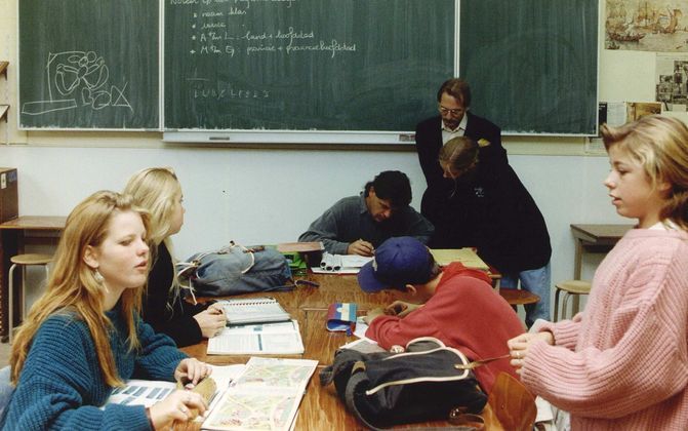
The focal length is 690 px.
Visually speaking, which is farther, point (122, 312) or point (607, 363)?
point (122, 312)

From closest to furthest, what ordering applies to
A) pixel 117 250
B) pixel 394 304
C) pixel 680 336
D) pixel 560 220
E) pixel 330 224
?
pixel 680 336 → pixel 117 250 → pixel 394 304 → pixel 330 224 → pixel 560 220

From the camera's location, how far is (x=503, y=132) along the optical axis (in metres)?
4.47

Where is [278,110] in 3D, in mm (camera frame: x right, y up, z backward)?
(-425, 680, -4477)

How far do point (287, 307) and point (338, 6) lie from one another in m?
2.44

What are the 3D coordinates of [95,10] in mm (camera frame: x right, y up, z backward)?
(-1607, 1325, -4480)

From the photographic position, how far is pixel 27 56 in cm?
452

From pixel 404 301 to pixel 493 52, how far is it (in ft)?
7.80

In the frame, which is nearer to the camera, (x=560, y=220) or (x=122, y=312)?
(x=122, y=312)

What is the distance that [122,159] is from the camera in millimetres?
4641

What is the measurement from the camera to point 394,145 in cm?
454

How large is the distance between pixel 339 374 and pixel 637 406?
26.3 inches

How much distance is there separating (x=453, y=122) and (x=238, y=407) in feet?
9.10

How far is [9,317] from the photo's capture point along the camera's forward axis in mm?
4414

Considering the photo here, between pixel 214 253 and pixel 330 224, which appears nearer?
pixel 214 253

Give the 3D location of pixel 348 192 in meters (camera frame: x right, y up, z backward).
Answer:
(0.03, 0.15, -4.64)

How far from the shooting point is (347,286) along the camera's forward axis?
9.87 ft

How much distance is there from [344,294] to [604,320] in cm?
149

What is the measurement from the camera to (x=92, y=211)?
1720 mm

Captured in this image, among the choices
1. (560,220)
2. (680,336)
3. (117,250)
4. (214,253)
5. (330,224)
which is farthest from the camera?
(560,220)

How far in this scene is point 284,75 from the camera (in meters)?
4.48

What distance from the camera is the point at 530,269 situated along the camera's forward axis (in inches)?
156

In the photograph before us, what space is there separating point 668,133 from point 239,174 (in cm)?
347
